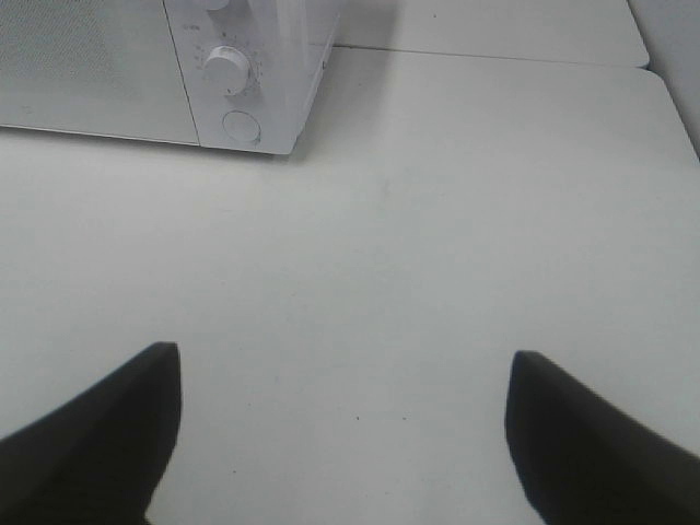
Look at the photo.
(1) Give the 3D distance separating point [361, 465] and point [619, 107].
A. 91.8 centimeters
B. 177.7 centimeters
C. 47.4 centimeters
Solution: C
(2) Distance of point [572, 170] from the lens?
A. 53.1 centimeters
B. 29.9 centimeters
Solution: A
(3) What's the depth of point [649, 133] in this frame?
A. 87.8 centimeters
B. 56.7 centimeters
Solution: B
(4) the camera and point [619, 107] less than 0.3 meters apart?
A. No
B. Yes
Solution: A
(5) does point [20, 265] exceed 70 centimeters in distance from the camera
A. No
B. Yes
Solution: A
